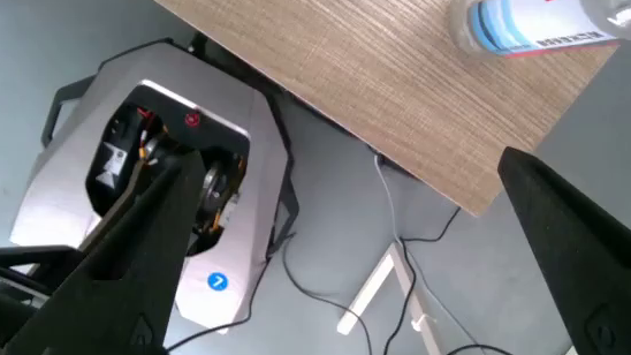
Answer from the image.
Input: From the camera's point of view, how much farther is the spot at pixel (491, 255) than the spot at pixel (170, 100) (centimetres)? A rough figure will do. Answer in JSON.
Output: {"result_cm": 33}
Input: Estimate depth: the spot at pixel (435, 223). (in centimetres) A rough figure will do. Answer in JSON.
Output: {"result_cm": 115}
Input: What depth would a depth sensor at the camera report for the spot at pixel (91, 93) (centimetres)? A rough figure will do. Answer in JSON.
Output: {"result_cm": 84}
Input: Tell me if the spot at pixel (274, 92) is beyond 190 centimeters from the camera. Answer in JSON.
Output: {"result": false}
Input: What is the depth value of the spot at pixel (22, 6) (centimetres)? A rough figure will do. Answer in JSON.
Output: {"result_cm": 106}
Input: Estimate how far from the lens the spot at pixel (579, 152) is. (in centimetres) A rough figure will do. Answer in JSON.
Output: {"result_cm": 105}
